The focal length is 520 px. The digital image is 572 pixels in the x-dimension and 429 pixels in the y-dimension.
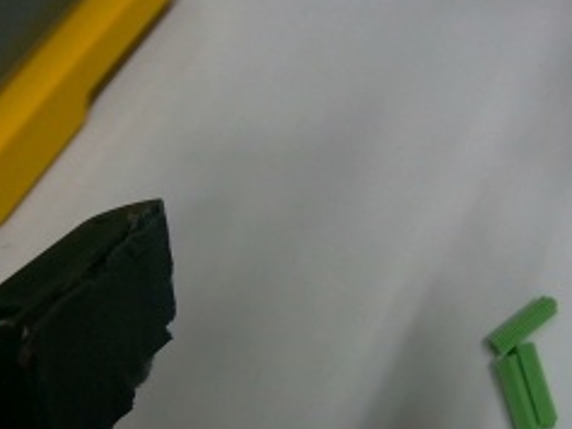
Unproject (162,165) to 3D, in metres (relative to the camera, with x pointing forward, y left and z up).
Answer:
(0.200, 0.044, 0.018)

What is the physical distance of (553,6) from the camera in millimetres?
205

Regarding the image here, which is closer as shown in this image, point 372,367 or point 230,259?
point 372,367

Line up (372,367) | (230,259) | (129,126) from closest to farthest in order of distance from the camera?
(372,367) < (230,259) < (129,126)

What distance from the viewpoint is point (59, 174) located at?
0.204m

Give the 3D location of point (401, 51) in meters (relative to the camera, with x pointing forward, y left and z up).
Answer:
(0.206, -0.047, 0.066)

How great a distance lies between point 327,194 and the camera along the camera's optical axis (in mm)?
186

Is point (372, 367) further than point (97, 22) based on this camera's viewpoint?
No

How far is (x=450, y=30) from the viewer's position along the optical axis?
0.680 feet

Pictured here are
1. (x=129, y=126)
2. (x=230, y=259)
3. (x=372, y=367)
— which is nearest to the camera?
(x=372, y=367)

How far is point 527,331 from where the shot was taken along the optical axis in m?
0.154

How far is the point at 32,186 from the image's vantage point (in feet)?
0.667

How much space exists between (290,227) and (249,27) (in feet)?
0.301

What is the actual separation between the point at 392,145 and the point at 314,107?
0.034 meters

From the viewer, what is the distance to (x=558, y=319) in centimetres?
15.9

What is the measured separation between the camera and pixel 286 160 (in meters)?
0.194

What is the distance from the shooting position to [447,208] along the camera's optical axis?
17.8 cm

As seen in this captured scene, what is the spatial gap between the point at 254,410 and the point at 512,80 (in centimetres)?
15.3

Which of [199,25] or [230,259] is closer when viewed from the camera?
[230,259]

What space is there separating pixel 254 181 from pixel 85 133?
0.227 feet

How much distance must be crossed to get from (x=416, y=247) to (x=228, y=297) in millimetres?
65

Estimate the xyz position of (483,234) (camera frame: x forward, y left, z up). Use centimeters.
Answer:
(17.3, -6.8, -0.7)

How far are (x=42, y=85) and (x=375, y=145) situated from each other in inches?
4.62
